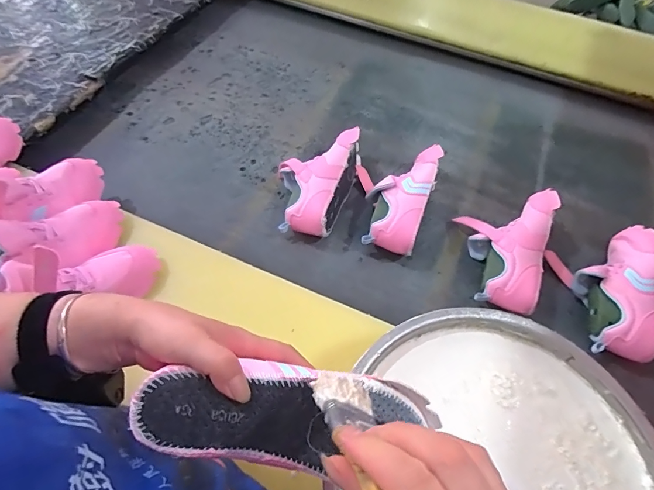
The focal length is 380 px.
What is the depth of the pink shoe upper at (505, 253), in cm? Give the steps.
Edges: (531, 196), (530, 315)
Actual size: about 19.4 cm
Size in pixels = sqrt((531 - 530)^2 + (315 - 196)^2) = 119 px
Depth = focal length * actual size / size in pixels = 380 * 19.4 / 119 = 61.9 cm
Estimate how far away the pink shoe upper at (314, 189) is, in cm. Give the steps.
Edges: (358, 127), (280, 230)
Actual size: about 23.1 cm
Size in pixels = sqrt((358 - 280)^2 + (230 - 127)^2) = 129 px
Depth = focal length * actual size / size in pixels = 380 * 23.1 / 129 = 68.0 cm
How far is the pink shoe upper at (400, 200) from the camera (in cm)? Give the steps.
Edges: (439, 145), (363, 244)
Actual size: about 21.8 cm
Size in pixels = sqrt((439 - 363)^2 + (244 - 145)^2) = 125 px
Depth = focal length * actual size / size in pixels = 380 * 21.8 / 125 = 66.3 cm
